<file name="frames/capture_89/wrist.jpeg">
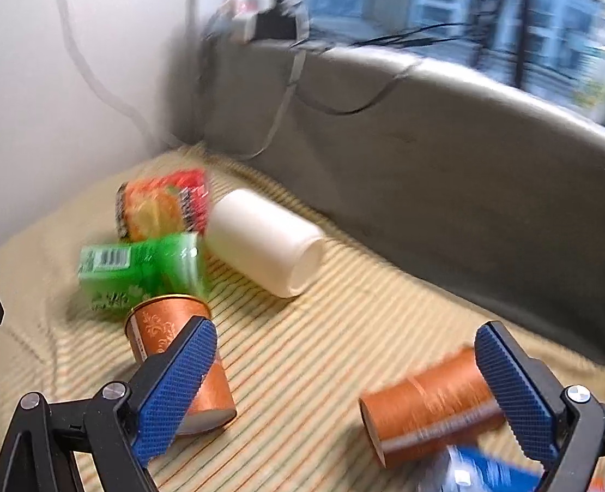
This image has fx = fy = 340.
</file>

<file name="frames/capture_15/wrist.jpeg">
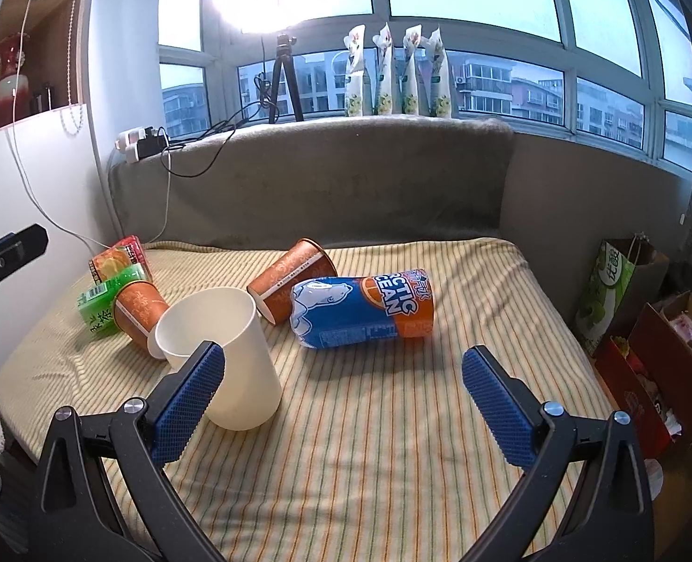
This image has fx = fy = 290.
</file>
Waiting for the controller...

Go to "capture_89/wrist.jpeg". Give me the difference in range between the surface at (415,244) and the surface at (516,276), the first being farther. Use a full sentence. The surface at (415,244) is more remote from the camera than the surface at (516,276) by 6.4 cm.
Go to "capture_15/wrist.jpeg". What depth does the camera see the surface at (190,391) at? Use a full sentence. The camera depth at the surface at (190,391) is 7.7 cm.
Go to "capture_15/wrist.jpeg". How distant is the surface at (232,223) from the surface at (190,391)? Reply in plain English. Straight-line distance, the surface at (190,391) to the surface at (232,223): 48.2 cm.
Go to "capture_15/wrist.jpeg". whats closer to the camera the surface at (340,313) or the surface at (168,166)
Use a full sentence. Comparing the surface at (340,313) with the surface at (168,166), the nearer to the camera is the surface at (340,313).
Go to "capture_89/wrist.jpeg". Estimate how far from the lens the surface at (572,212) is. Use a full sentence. The distance between the lens and the surface at (572,212) is 23.7 cm.
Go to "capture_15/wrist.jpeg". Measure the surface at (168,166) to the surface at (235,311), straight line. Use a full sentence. Measured point to point, the surface at (168,166) and the surface at (235,311) are 44.1 cm apart.
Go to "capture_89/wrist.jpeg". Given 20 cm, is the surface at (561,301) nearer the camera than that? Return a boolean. False
